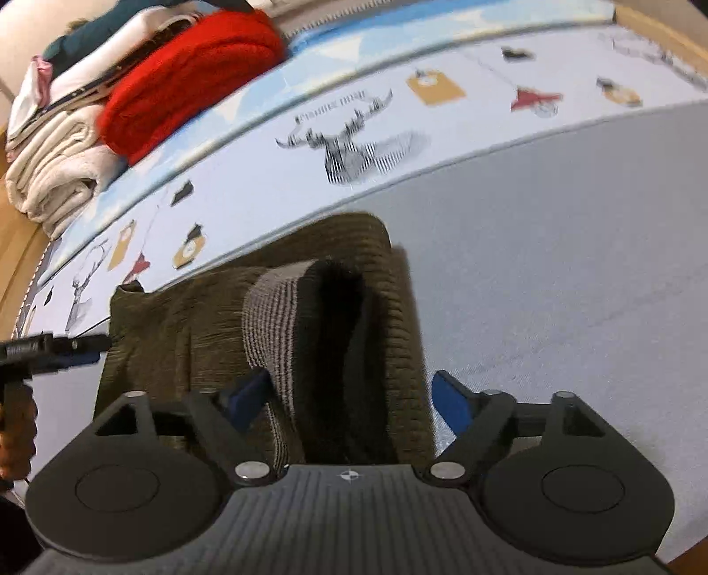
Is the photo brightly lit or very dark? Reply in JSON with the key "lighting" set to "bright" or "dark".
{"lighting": "bright"}
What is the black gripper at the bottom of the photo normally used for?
Grasping and moving objects
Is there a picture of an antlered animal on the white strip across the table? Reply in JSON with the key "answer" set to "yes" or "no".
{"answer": "yes"}
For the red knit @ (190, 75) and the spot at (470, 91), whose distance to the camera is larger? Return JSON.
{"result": "red knit @ (190, 75)"}
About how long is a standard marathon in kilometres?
About 42 kilometres
